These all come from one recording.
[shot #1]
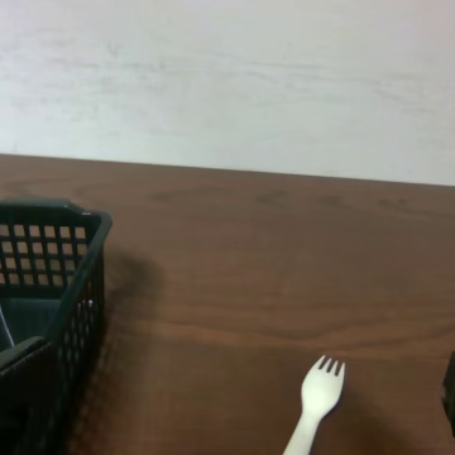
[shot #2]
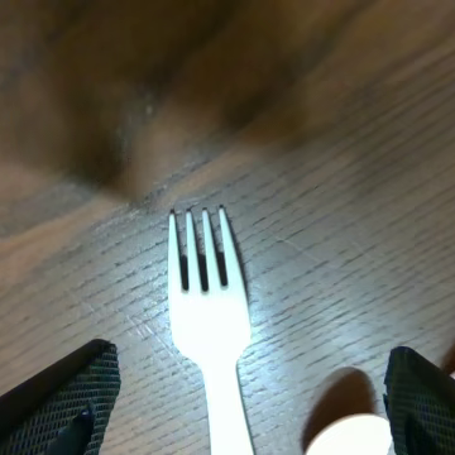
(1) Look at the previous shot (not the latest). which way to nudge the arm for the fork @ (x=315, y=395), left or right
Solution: right
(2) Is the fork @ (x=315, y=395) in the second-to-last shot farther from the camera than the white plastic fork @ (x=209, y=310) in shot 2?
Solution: yes
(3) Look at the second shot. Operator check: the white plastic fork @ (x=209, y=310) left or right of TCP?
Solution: left
